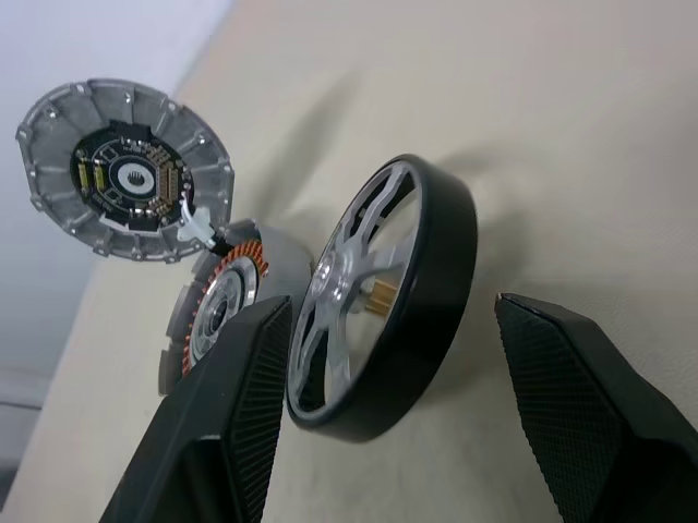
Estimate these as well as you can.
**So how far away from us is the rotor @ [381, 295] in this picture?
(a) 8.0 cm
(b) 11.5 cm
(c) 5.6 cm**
b

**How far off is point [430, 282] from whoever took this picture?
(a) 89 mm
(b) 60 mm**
a

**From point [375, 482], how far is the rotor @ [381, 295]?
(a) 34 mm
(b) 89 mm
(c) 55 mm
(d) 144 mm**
c

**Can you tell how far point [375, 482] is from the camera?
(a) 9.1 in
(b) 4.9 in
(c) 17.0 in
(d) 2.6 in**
b

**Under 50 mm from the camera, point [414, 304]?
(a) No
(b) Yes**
a

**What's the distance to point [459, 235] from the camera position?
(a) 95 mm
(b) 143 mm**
a

